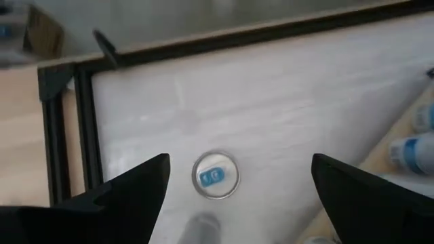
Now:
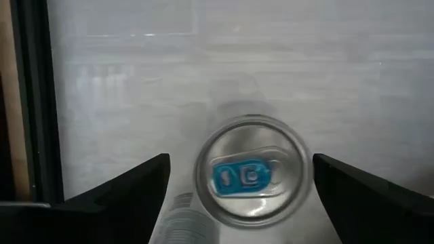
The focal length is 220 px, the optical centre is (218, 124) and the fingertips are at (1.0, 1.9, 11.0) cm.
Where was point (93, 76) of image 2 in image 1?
[120, 158]
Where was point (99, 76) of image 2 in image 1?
[123, 156]
